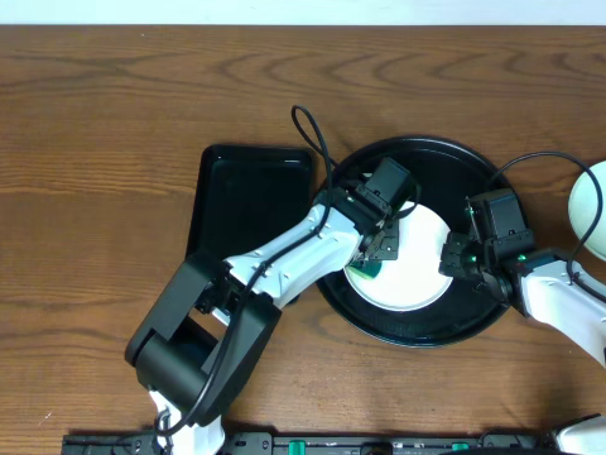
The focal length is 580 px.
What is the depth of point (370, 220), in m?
0.642
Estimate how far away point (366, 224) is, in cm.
63.2
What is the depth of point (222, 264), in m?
0.485
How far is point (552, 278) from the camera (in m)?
0.609
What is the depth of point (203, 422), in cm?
47.4
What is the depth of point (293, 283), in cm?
52.2
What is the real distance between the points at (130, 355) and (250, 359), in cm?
10.5
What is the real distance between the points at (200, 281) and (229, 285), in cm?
2.9
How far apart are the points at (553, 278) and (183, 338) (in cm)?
38.0
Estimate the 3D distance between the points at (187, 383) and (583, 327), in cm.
36.3
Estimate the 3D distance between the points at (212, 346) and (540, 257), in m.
0.388
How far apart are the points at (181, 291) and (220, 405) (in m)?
0.102
